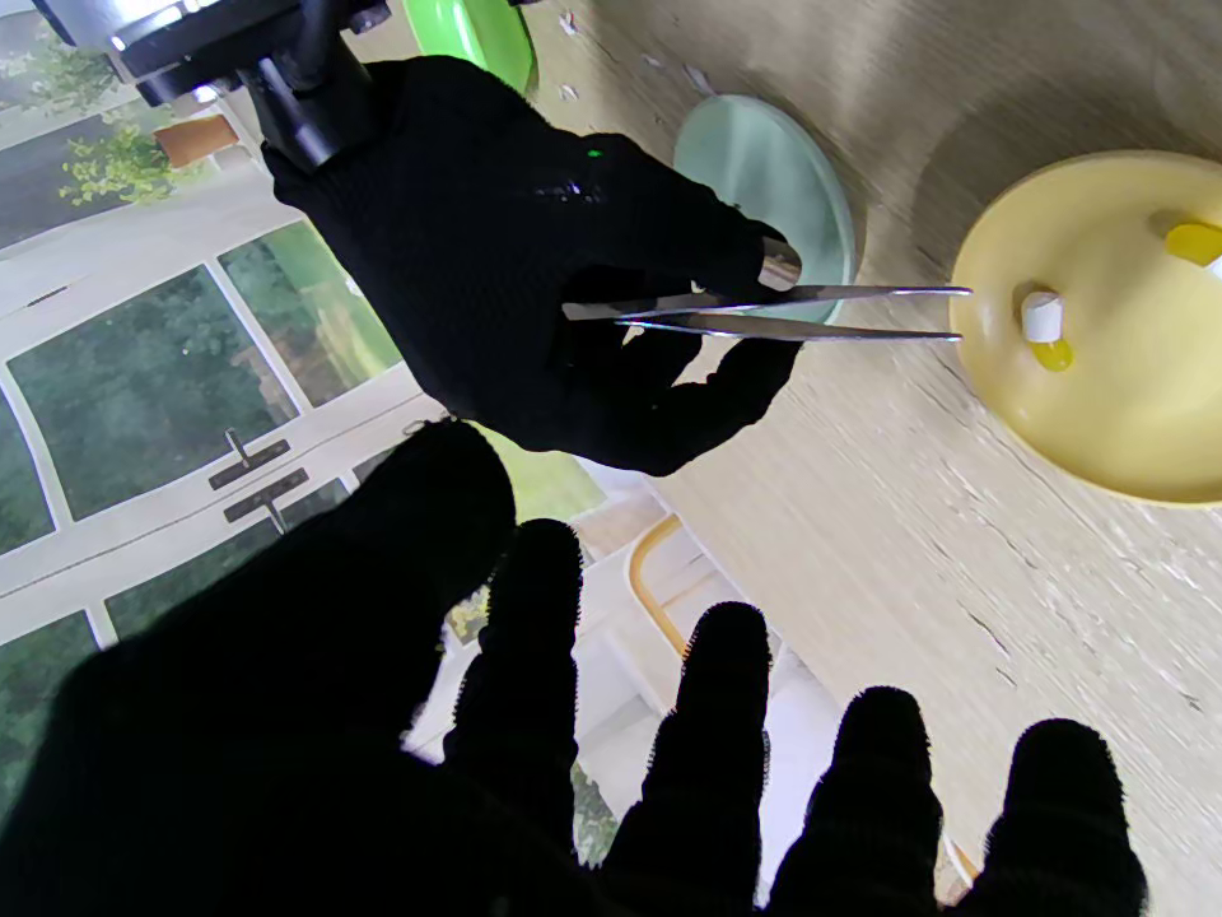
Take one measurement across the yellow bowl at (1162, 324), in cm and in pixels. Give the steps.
True span: about 9.0 cm
Opposite edges: (1161, 152), (1161, 504)
Apparent span = 504 - 152 = 352 px
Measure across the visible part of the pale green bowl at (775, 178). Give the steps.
True span: about 8.2 cm
Opposite edges: (695, 109), (858, 257)
Apparent span = sqrt((858 - 695)^2 + (257 - 109)^2) = 220 px
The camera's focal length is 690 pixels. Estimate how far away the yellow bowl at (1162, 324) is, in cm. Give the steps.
Depth = focal length * true span / apparent span = 690 * 9.0 / 352 = 17.6 cm
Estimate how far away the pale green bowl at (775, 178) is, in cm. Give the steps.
Depth = focal length * true span / apparent span = 690 * 8.2 / 220 = 25.7 cm
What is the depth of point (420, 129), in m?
0.16
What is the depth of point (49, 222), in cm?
75.2
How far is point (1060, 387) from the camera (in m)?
0.20
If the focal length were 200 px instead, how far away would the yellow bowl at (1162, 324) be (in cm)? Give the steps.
Depth = focal length * true span / apparent span = 200 * 9.0 / 352 = 5.1 cm
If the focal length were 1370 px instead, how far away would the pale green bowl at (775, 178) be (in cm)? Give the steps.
Depth = focal length * true span / apparent span = 1370 * 8.2 / 220 = 51.1 cm
